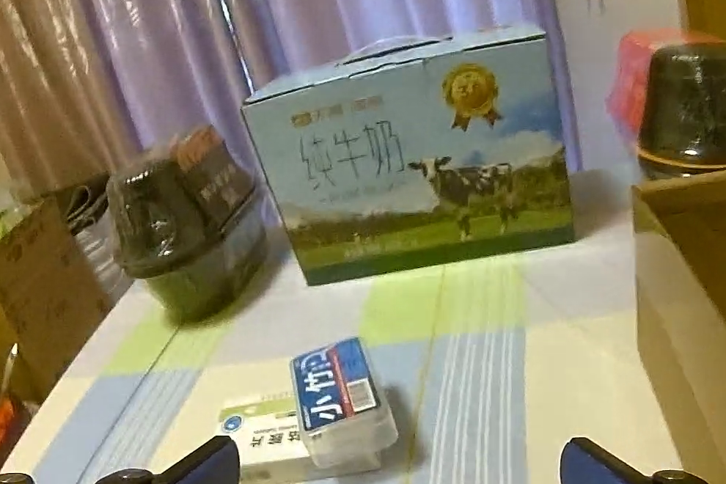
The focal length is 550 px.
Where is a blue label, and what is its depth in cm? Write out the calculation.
Pixel: (334, 386)
Edge pixels: (296, 396), (369, 372)
Apparent span = sqrt((369 - 296)^2 + (396 - 372)^2) = 77 px
True span ≈ 4.8 cm
Depth = focal length * true span / apparent span = 550 * 4.8 / 77 = 34.3 cm
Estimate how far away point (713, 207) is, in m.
0.295
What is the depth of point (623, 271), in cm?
45.4
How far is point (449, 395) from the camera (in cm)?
38.8
